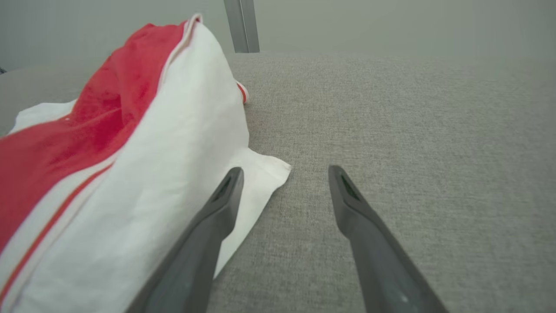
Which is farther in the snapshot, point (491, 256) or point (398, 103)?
point (398, 103)

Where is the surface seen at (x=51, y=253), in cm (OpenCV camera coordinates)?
(-8.2, 3.5, 7.2)

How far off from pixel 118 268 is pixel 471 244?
0.16 metres

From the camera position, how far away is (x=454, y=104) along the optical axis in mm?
176

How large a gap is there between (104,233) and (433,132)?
0.654 ft

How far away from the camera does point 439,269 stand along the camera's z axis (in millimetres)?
98

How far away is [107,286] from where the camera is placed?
7.4 cm

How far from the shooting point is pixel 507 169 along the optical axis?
130 mm

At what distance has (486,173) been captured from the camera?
0.13 meters

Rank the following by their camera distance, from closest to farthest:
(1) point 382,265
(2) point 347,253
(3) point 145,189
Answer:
(1) point 382,265
(3) point 145,189
(2) point 347,253

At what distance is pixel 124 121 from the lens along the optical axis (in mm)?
115

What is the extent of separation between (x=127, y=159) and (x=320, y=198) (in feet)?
0.32

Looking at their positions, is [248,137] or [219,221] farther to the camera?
[248,137]

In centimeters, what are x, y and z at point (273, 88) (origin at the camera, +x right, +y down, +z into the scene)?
(-0.4, -6.8, 21.0)

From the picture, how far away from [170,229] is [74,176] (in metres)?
0.05

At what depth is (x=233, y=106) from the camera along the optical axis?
12.8cm

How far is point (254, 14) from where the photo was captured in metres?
0.52
